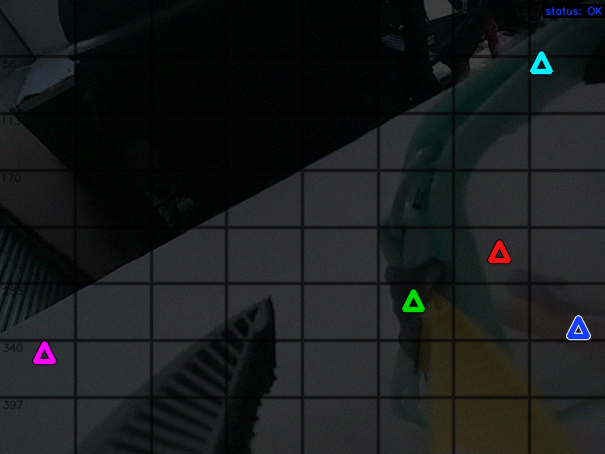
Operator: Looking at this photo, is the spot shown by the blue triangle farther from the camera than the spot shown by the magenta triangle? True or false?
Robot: False
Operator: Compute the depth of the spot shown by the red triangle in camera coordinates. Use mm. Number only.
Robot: 339
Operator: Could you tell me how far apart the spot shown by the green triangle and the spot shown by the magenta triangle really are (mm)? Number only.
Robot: 435
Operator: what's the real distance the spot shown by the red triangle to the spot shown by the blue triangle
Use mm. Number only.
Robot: 74
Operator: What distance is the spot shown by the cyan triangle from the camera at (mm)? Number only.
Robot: 131
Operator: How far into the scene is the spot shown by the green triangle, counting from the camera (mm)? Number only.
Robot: 144
